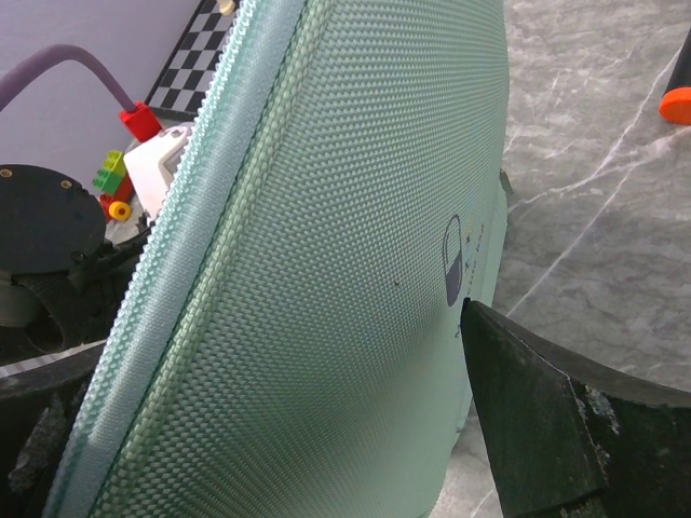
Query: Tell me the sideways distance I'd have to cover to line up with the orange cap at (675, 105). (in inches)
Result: It's 9.2 in right.
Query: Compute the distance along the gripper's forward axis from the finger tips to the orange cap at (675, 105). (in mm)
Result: Estimated 197 mm.
